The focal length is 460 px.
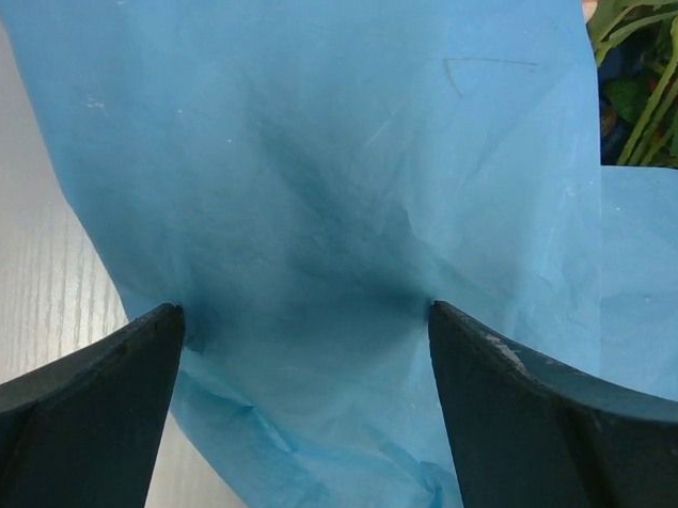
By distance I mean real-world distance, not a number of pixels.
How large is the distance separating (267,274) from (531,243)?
90mm

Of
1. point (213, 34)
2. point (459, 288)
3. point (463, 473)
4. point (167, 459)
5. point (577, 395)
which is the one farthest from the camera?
point (167, 459)

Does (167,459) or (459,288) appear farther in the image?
(167,459)

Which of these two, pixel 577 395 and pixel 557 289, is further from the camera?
pixel 557 289

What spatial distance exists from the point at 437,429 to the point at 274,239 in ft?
0.31

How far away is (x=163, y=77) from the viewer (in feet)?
0.46

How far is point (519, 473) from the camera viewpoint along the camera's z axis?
87 mm

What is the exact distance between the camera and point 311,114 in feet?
0.48

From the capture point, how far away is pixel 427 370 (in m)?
0.17

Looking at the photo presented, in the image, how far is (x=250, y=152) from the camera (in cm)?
14.7

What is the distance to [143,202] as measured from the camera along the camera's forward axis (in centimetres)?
14.8

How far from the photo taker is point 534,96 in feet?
0.50

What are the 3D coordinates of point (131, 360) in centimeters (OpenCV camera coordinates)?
(-4.8, 2.5, 10.3)

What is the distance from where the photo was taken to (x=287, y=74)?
145 millimetres

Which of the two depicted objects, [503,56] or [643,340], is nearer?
[503,56]

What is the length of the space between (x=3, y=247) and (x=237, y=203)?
4.06 inches

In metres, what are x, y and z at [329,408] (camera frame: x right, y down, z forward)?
(-0.004, 0.058, 0.174)

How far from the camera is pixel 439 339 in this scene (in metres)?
0.14

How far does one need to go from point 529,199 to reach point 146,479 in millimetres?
142

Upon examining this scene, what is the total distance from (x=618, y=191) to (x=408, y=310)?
0.342 feet

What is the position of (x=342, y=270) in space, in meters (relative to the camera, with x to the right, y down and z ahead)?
(0.001, 0.006, 0.160)

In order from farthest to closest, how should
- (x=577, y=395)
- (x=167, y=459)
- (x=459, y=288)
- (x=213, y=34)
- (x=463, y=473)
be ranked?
(x=167, y=459)
(x=459, y=288)
(x=213, y=34)
(x=463, y=473)
(x=577, y=395)

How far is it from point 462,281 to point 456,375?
0.05 meters
